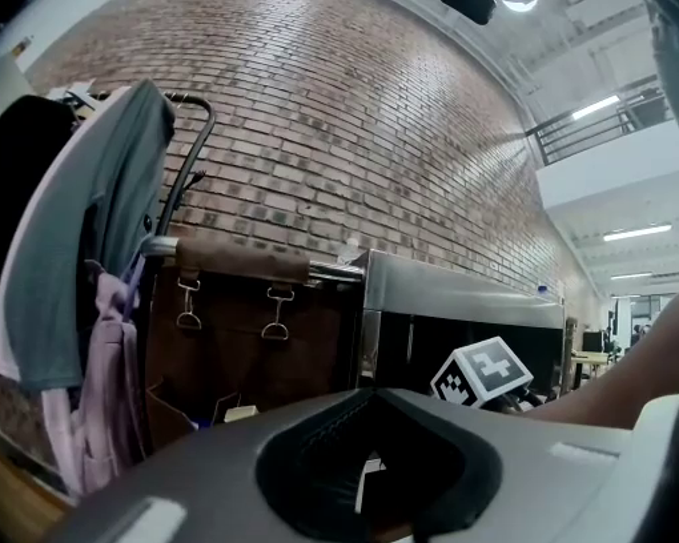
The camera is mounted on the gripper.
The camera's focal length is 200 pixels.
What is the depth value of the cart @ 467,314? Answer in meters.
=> ~0.276 m
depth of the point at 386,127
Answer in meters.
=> ~0.939 m
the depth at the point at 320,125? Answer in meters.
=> ~0.804 m
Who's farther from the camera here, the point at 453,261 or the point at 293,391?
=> The point at 453,261
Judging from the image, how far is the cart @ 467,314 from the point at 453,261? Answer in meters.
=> ~0.775 m
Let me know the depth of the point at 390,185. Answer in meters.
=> ~0.876 m
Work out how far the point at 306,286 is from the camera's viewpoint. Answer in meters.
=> ~0.247 m
